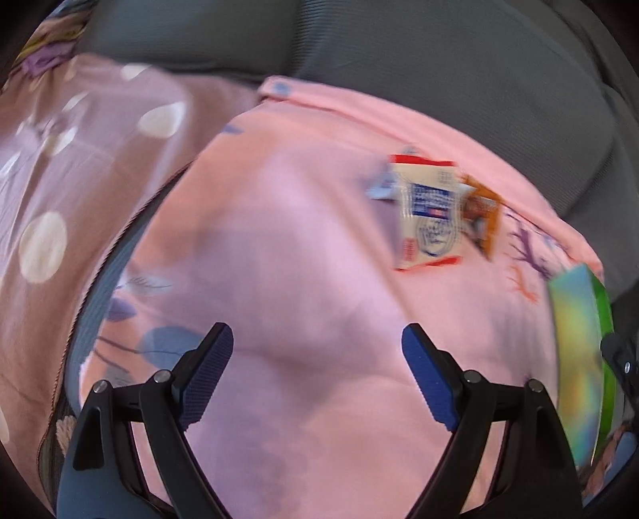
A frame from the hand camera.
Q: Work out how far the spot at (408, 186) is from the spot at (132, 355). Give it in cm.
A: 22.1 cm
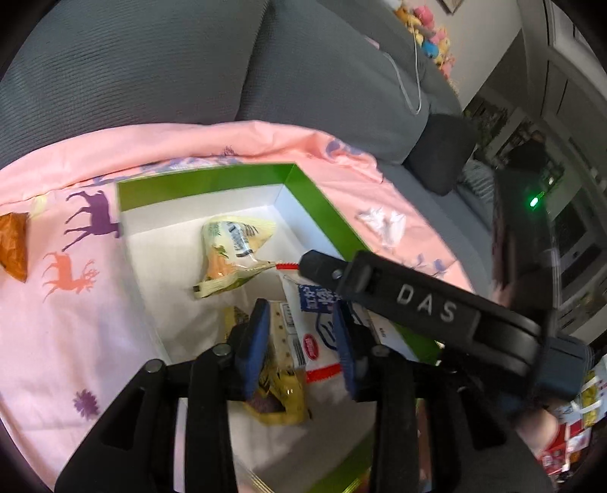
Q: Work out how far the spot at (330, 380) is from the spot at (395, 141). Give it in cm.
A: 70.1 cm
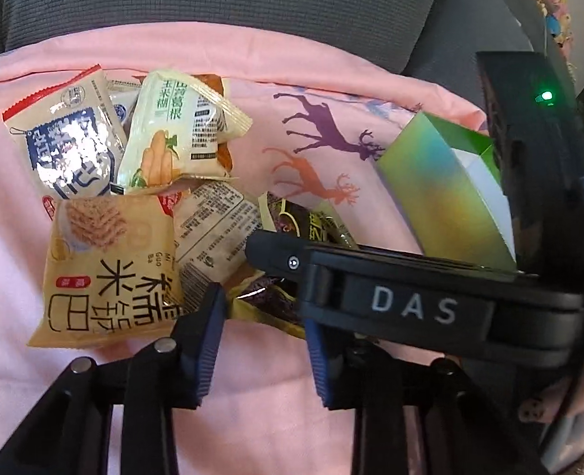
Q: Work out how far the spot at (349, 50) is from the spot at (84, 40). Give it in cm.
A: 35.5 cm
